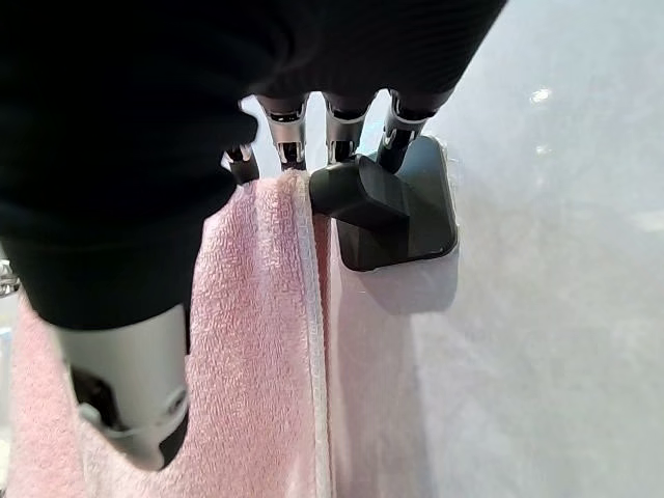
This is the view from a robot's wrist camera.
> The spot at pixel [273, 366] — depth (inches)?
Approx. 6.3 inches.
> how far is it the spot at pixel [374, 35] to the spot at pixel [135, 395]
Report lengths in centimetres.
Approx. 9.0 centimetres.
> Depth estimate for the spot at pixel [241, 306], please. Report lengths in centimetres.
Approx. 16.4 centimetres.
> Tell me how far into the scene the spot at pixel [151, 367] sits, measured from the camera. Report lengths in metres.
Approx. 0.069 metres.
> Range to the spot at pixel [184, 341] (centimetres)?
Approx. 7.5 centimetres.
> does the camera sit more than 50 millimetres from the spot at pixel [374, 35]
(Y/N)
Y.
